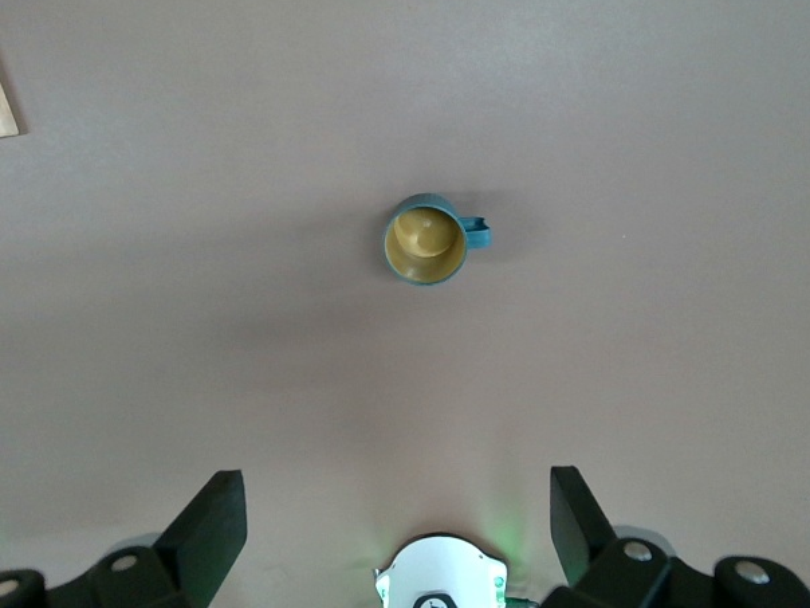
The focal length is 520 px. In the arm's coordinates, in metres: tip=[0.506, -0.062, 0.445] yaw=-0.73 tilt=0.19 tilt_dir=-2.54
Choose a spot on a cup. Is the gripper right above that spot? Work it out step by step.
Cup: at (429, 240)
Where the gripper would land: (435, 225)
Offset right in the image ≈ -0.007 m
Offset up in the image ≈ -0.017 m
Image right, in the arm's axes = (cos(yaw), sin(yaw)) = (cos(-0.73), sin(-0.73)) = (0.745, -0.667)
Image up, in the arm's axes = (-sin(yaw), cos(yaw)) = (0.667, 0.745)
Move = offset right × image right + offset up × image up = -0.007 × (0.745, -0.667) + (-0.017) × (0.667, 0.745) = (-0.017, -0.008) m
Target = tip + move = (0.506, -0.062) + (-0.017, -0.008) = (0.489, -0.070) m
Length of the move = √((-0.017)² + (-0.008)²) = 0.019 m
Lined up (within 0.02 m)? 0.019 < 0.02, so yes
